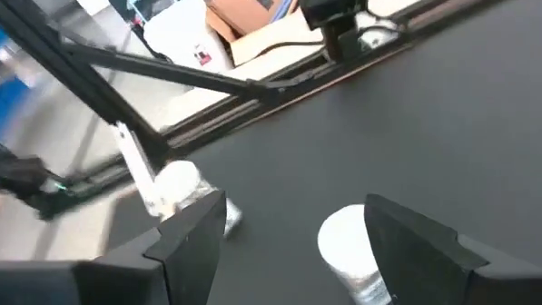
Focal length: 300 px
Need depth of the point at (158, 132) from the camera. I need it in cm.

54.7

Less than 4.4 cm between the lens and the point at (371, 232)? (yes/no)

no

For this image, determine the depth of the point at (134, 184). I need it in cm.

53.8

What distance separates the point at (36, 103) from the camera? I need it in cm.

383.0

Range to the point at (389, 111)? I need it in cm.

38.6

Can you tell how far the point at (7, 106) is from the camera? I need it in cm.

347.1

